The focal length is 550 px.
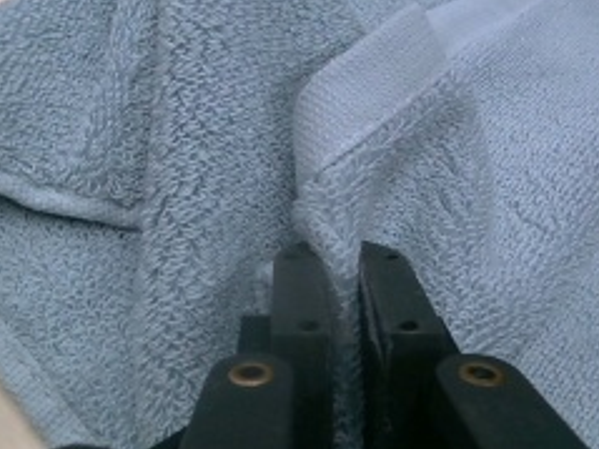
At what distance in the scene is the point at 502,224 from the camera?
0.488ft

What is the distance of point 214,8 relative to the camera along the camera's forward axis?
0.413 ft

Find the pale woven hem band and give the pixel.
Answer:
(379, 76)

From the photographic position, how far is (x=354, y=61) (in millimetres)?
150

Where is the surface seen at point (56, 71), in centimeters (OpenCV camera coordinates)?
(-5.0, -3.1, 11.1)

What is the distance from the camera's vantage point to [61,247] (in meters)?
0.097

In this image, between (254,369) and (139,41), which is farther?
(139,41)

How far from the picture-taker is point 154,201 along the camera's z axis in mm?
97

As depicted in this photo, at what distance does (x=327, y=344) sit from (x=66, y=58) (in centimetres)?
8.3

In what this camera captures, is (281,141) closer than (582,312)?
Yes

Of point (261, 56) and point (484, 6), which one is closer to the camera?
point (261, 56)

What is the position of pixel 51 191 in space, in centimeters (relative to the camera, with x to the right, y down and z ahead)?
(-4.5, -0.6, 9.8)

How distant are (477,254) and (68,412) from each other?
0.095m

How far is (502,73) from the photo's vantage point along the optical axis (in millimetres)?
197

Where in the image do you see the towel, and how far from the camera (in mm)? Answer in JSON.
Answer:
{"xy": [555, 239], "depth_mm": 149}

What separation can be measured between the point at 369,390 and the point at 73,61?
9.0 centimetres

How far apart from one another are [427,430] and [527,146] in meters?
0.126

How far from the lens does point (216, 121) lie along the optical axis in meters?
0.112

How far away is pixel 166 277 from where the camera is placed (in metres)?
0.093
